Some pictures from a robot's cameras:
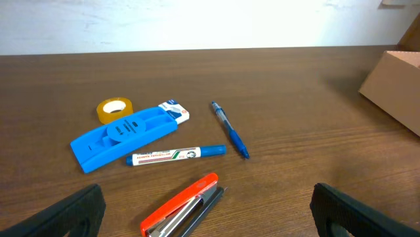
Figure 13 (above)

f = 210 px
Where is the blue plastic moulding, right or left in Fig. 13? left
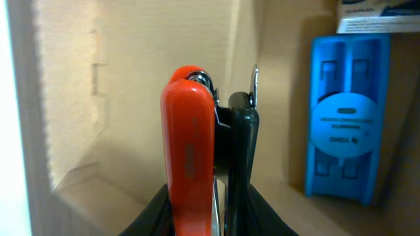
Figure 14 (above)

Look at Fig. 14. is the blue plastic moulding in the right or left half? right
